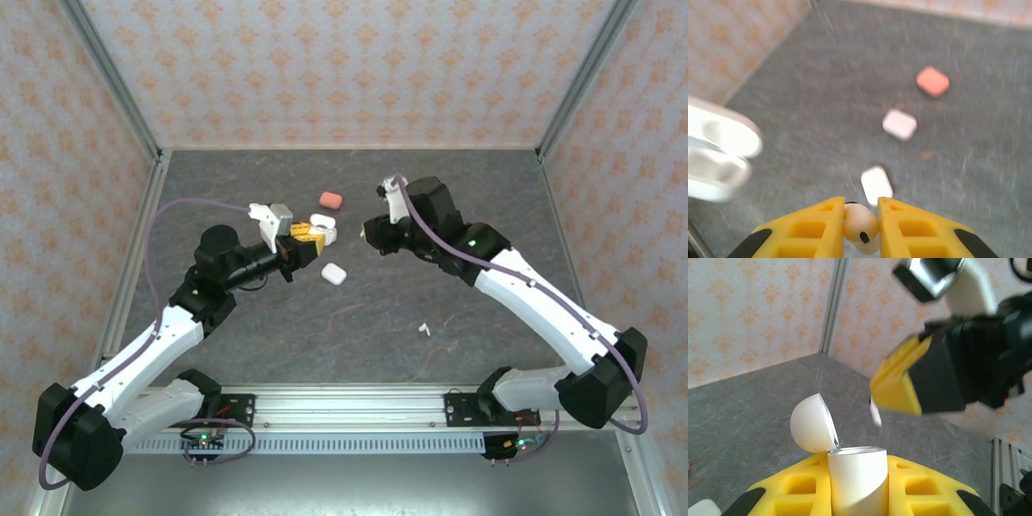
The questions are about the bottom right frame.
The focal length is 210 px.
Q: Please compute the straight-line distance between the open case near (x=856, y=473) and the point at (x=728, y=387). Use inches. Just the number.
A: 23
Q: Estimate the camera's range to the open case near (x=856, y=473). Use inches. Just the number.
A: 3
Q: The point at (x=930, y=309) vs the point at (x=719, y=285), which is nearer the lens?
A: point at (x=719, y=285)
